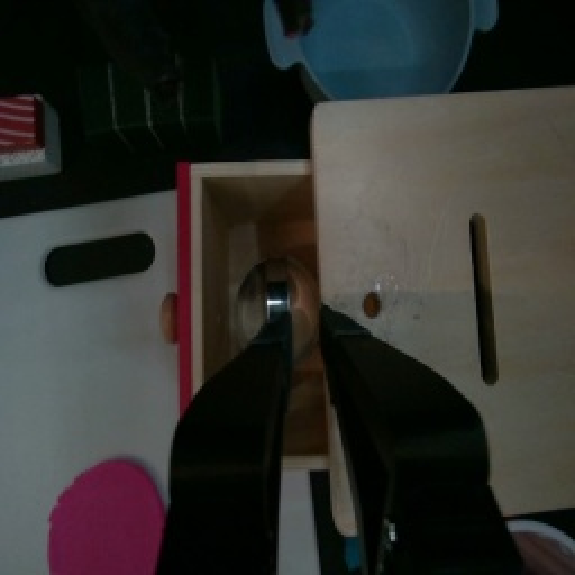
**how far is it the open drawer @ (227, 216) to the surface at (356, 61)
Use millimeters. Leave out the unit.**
143

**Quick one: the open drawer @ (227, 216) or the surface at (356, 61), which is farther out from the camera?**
surface at (356, 61)

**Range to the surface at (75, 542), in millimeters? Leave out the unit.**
240

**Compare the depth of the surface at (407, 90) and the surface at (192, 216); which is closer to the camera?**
surface at (192, 216)

